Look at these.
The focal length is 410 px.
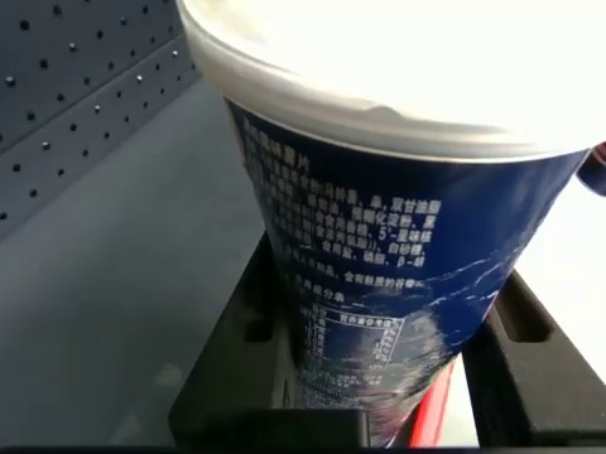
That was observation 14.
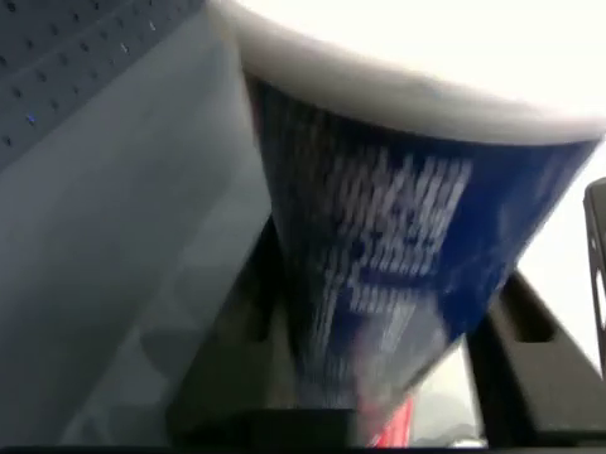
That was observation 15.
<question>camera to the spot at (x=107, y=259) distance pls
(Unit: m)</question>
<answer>0.278 metres</answer>
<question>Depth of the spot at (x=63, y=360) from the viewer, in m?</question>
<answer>0.232 metres</answer>
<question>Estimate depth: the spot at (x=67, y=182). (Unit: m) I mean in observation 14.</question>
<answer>0.346 metres</answer>
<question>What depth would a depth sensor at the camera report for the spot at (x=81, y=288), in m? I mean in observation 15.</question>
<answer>0.262 metres</answer>
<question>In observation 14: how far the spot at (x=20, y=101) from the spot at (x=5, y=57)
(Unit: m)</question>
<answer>0.029 metres</answer>
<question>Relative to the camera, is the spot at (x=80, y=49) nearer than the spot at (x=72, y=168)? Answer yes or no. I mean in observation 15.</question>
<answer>no</answer>
